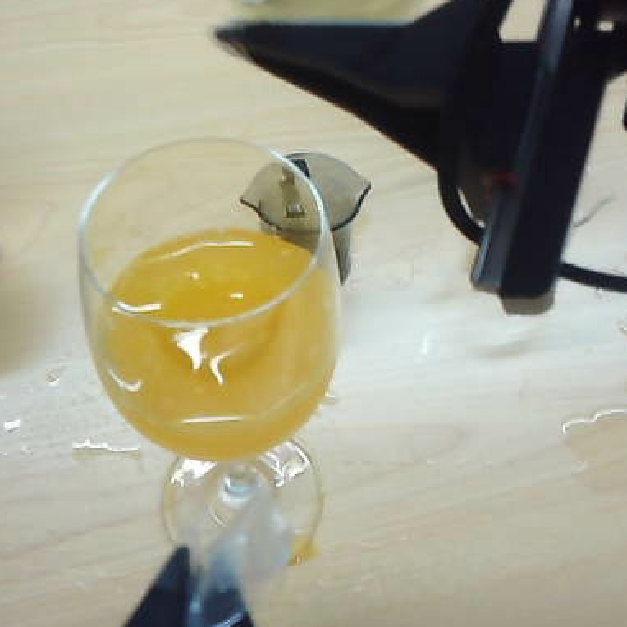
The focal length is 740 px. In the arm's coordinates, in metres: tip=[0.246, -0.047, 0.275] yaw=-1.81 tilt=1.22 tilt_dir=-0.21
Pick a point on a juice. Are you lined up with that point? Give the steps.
Juice: at (217, 360)
Going straight down, the gripper lands: below the image
Error right in the image ≈ -0.011 m
Error up in the image ≈ 0.084 m
Image right, in the arm's axes = (cos(yaw), sin(yaw)) = (cos(-1.81), sin(-1.81)) = (-0.237, -0.972)
Image up, in the arm's axes = (-sin(yaw), cos(yaw)) = (0.972, -0.237)
Move = error right * image right + error up * image up = -0.011 * (-0.237, -0.972) + 0.084 * (0.972, -0.237) = (0.084, -0.009) m
New position = tip + move = (0.246, -0.047) + (0.084, -0.009) = (0.330, -0.056) m
Distance to move = sqrt(0.084^2 + (-0.009)^2) = 0.084 m
Lined up (within 0.02 m)? 0.084 >= 0.02, so no
